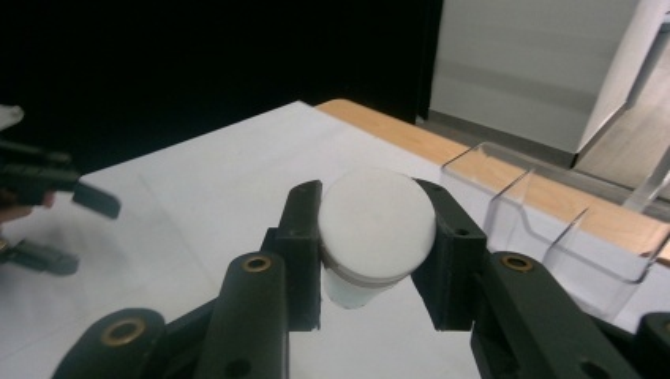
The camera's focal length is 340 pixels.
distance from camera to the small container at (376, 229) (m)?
About 0.083 metres

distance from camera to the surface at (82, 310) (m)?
About 0.289 metres

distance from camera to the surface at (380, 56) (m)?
About 1.340 metres

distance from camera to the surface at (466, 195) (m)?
About 0.239 metres

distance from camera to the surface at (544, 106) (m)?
About 1.475 metres

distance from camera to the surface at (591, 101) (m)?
About 1.336 metres

